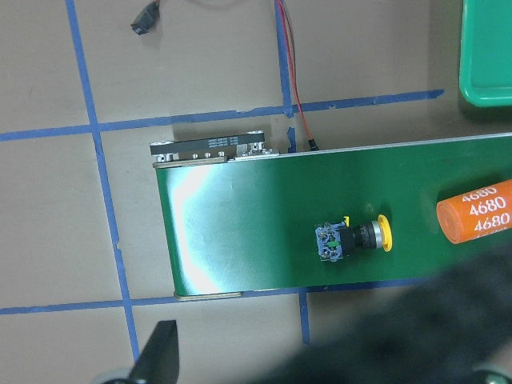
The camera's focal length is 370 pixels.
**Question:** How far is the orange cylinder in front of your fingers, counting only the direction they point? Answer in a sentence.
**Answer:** The gripper's remaining advance to be level with the orange cylinder is 0.208 m.

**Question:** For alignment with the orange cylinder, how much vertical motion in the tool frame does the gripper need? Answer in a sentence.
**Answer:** In the gripper's frame, the orange cylinder sits relative to its pointing line, up or down, at 0.014 m up.

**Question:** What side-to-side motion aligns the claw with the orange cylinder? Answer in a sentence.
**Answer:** The arm's lateral step to align the jaws with the orange cylinder is 0.201 m right.

